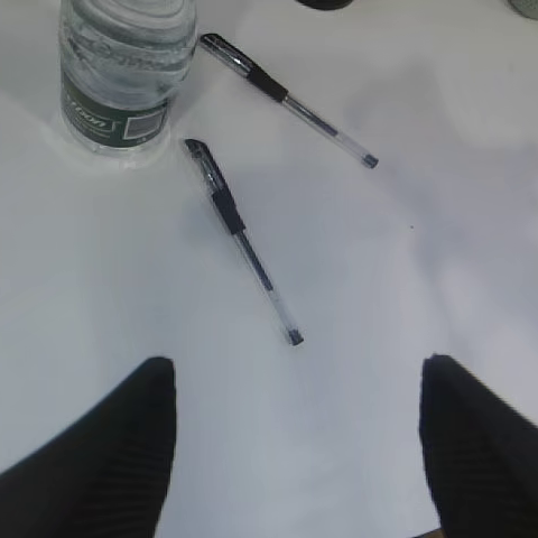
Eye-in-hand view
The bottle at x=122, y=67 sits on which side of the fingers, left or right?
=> Left.
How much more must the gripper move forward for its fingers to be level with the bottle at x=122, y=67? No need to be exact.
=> Approximately 15 cm.
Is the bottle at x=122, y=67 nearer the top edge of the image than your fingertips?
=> Yes.
